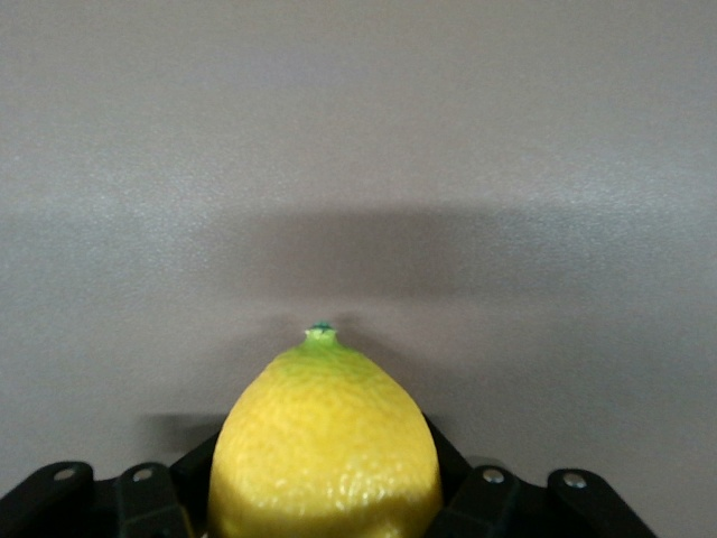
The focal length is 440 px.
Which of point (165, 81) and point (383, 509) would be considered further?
point (165, 81)

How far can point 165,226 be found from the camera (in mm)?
137

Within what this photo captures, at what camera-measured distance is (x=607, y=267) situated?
0.492ft

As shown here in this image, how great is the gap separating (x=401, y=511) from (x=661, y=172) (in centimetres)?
14.0

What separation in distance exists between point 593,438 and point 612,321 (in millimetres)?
43

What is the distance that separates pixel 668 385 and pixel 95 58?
22.0 centimetres

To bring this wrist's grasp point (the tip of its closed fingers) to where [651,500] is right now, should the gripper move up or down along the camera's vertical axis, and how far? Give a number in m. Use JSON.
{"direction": "down", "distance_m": 0.021}

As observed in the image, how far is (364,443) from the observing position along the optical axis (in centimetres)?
9.8

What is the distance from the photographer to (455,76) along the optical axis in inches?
5.52

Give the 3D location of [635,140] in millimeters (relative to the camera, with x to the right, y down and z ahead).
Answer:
(93, -45, 147)

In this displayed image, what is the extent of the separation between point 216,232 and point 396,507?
0.311ft

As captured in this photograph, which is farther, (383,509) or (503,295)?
(503,295)

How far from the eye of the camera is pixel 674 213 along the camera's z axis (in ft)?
0.493

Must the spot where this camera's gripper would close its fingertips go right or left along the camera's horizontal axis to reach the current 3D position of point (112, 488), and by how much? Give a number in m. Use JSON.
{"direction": "left", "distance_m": 0.049}

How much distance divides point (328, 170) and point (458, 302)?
0.201ft

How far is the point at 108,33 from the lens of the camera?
13.1 centimetres

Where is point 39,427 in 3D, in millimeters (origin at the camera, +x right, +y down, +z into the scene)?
(-104, 50, 139)

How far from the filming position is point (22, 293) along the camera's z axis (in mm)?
135

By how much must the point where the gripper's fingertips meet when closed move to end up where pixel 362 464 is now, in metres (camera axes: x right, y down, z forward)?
(0.010, -0.020, -0.069)

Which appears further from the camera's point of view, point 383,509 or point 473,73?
point 473,73

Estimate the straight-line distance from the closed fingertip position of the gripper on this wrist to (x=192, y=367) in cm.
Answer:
6.0

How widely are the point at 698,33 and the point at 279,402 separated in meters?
0.179

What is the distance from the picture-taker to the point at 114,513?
97 millimetres

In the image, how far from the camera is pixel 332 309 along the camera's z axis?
0.471 feet

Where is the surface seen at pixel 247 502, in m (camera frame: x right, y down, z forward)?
(-0.025, 0.049, 0.093)
